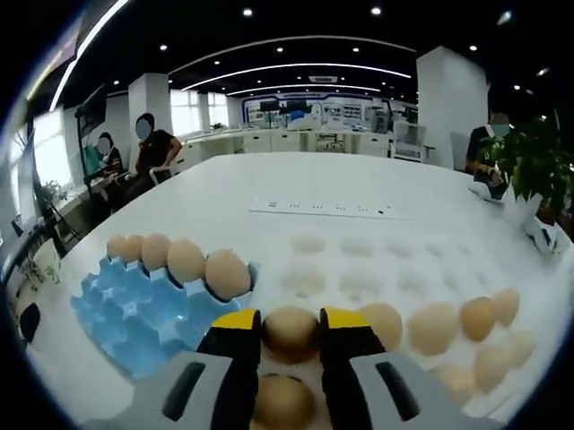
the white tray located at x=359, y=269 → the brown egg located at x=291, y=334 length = 10.1 centimetres.
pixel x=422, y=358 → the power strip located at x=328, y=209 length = 28.3 centimetres.
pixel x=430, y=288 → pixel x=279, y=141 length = 251.0 centimetres.
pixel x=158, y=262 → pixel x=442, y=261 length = 31.0 centimetres.
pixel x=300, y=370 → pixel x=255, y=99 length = 754.7 centimetres.
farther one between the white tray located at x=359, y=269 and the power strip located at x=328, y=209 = The power strip.
